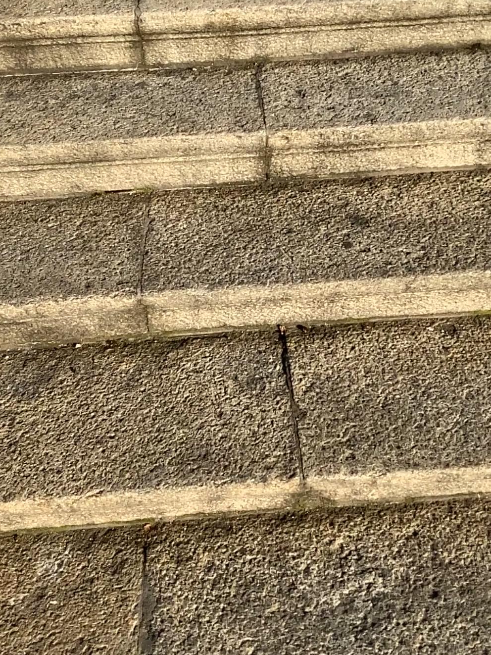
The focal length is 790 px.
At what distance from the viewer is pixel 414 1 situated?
1.69 meters

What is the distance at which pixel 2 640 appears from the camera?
1.21m

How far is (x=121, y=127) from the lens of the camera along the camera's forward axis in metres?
1.59

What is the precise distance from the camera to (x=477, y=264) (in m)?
1.41

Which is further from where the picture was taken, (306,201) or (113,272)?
(306,201)

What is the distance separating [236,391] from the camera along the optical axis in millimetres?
1396

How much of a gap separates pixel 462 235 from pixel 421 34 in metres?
0.52

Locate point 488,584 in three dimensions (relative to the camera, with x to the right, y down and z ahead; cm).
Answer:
(38, 39, 124)

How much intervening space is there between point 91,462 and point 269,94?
0.86 m

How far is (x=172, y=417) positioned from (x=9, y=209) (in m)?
0.59

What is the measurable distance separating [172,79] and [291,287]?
2.11 feet

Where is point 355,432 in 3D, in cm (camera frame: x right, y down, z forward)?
(18, 17, 131)

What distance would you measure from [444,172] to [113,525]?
0.95 metres

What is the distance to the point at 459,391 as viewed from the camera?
4.49ft

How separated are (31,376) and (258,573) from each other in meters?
0.54

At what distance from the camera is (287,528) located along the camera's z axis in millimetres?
1335

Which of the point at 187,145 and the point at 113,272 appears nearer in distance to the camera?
the point at 113,272

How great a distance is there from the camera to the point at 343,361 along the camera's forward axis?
144cm

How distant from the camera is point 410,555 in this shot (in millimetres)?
1291

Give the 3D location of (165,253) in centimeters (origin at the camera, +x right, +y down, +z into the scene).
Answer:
(-15, -14, 147)
